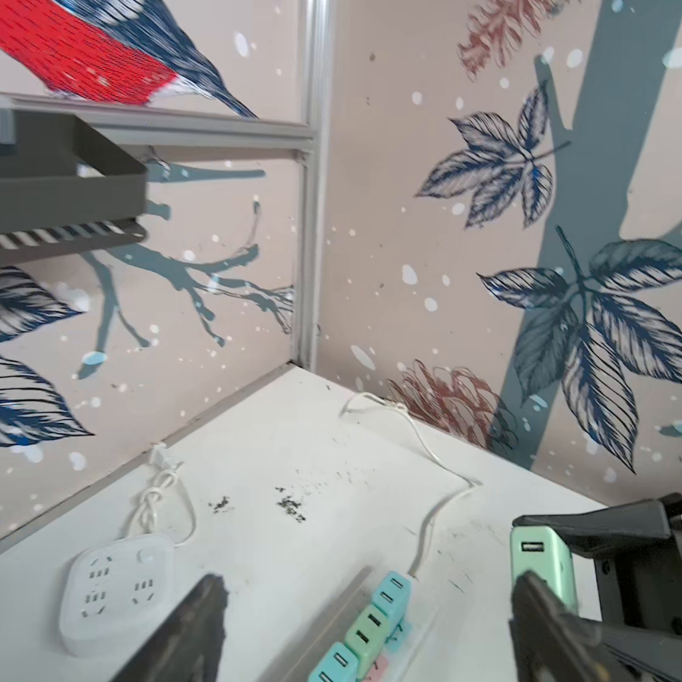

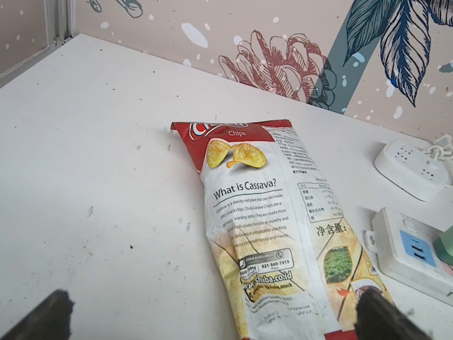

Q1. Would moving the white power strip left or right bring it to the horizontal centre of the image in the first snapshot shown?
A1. right

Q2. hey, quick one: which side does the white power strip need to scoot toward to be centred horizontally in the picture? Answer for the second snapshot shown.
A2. left

